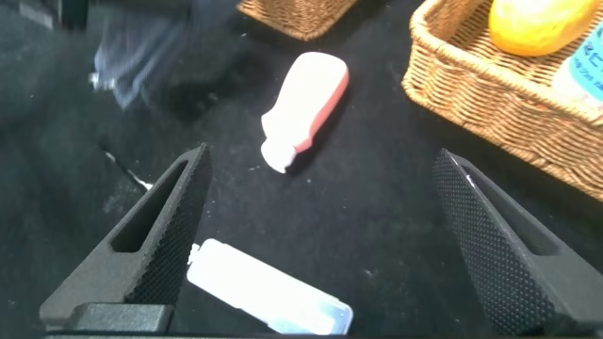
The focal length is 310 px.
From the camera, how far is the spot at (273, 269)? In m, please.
roughly 0.233 m
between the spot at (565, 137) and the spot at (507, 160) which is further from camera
the spot at (507, 160)
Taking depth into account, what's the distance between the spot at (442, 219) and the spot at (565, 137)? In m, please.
roughly 0.093 m
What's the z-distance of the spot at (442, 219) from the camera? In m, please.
roughly 0.226 m
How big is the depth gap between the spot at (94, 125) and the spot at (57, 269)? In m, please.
roughly 0.067 m
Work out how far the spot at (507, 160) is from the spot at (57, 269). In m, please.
roughly 0.397 m
